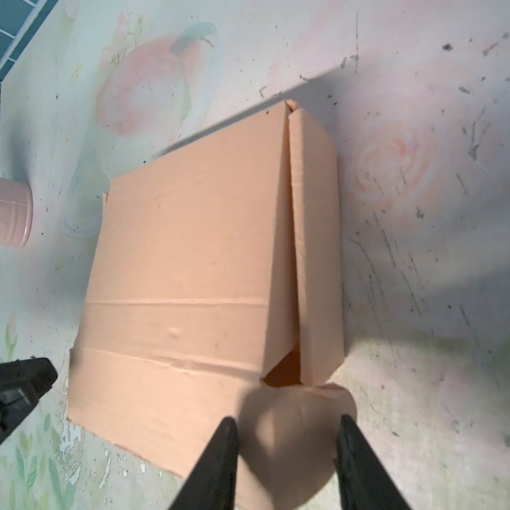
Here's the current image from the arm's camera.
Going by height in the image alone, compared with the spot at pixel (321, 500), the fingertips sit higher.
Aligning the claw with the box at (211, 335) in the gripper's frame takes 1 inch left and 1 inch up.
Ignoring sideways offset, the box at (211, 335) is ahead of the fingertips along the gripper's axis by 1 inch.
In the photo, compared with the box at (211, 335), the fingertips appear lower.
